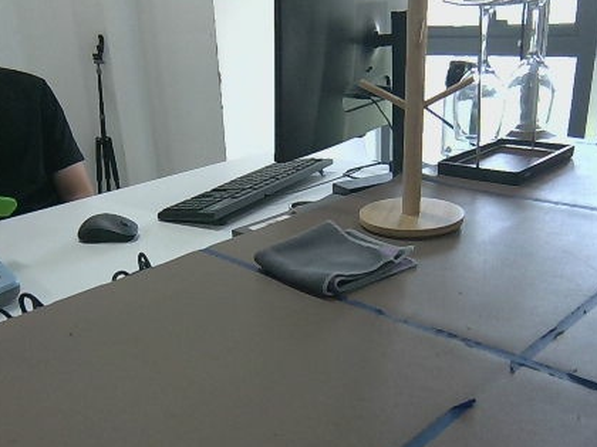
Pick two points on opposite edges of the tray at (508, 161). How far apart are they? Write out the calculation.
True size ≈ 19.5 cm
Edge pixels: (439, 161), (565, 161)
Apparent size = 565 - 439 = 126 px
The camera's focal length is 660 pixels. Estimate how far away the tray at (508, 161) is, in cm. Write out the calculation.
Depth = focal length × true size / apparent size = 660 × 19.5 / 126 = 102.1 cm
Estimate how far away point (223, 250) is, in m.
0.78
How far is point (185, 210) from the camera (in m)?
1.20
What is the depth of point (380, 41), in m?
1.12
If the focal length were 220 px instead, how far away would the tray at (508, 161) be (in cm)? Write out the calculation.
Depth = focal length × true size / apparent size = 220 × 19.5 / 126 = 34.0 cm
